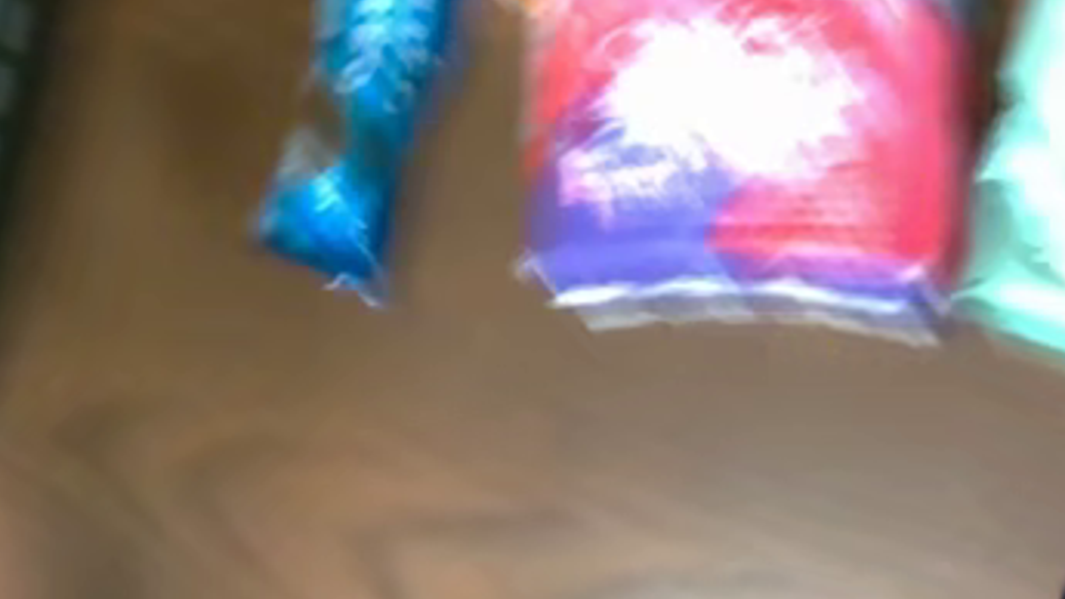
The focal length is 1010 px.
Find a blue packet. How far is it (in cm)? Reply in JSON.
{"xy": [387, 7], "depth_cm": 40.7}
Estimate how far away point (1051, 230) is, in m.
0.268
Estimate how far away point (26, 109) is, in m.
0.565
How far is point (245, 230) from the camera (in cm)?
47.3
